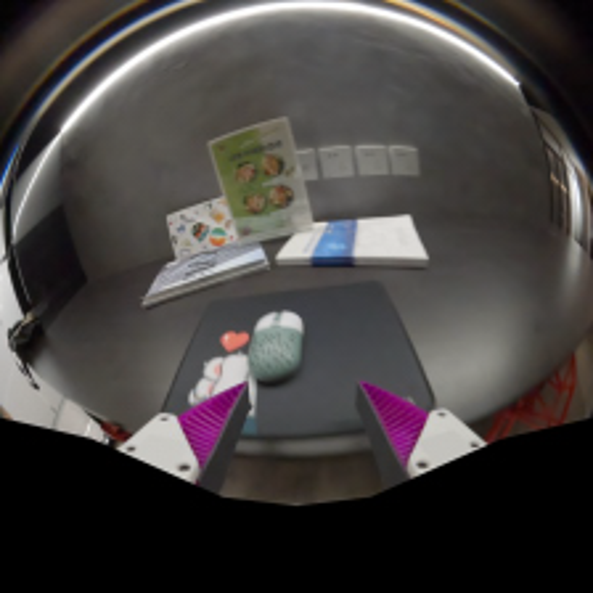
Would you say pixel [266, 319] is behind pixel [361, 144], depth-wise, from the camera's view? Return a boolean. false
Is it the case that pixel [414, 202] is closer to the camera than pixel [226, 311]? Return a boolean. false
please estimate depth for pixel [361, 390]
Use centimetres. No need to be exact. about 14 cm
